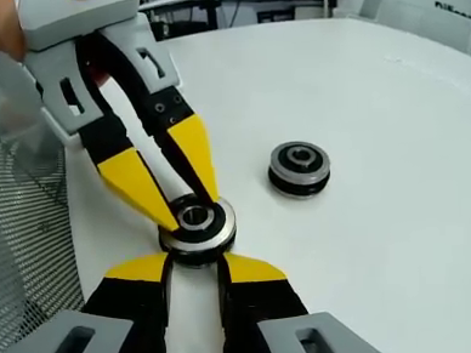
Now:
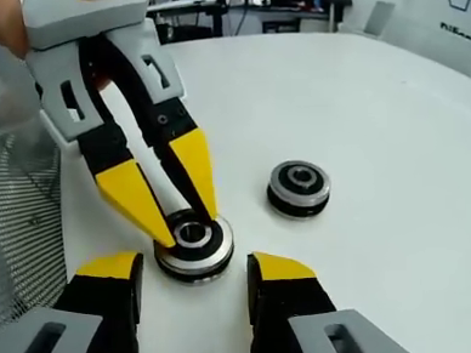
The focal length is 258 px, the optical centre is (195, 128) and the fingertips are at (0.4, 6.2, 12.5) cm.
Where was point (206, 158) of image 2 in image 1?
[205, 143]
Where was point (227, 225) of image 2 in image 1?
[229, 206]
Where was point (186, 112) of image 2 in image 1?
[182, 99]
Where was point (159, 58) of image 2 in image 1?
[154, 50]
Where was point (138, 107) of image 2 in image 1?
[137, 98]
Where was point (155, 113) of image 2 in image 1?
[153, 102]
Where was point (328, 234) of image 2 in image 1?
[329, 213]
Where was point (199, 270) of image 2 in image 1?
[203, 252]
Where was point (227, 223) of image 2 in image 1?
[229, 205]
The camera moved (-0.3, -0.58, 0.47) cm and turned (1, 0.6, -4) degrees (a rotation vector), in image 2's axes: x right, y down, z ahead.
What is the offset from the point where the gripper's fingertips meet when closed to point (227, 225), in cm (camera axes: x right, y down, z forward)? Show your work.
In image 1: (229, 206)
Lens distortion: too large to triangulate
Estimated depth ≈ 13.1 cm
Right of the camera ≈ 1.7 cm
Down from the camera ≈ 5.2 cm
Offset = (right, down, depth) - fingertips = (1.7, 5.2, 13.1) - (0.4, 6.2, 12.5) = (1.3, -1.0, 0.6) cm
Between the fingers? maybe
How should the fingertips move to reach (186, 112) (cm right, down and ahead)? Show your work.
In image 1: (182, 99)
Lens distortion: small
Without the rotation = (182, 99) rotated by (-1, -0.6, 4) degrees = (181, 103)
Parallax in y = 103 - 112 = -9 px, too small to triangulate
Estimated depth ≈ 13.9 cm
Right of the camera = (x - centre x) × depth / focal length = (186 - 195) × 13.9 / 258 = -0.5 cm
Down from the camera = (y - centre y) × depth / focal length = (112 - 128) × 13.9 / 258 = -0.9 cm
Offset = (right, down, depth) - fingertips = (-0.5, -0.9, 13.9) - (0.4, 6.2, 12.5) = (-0.9, -7.1, 1.4) cm
Between the fingers? no
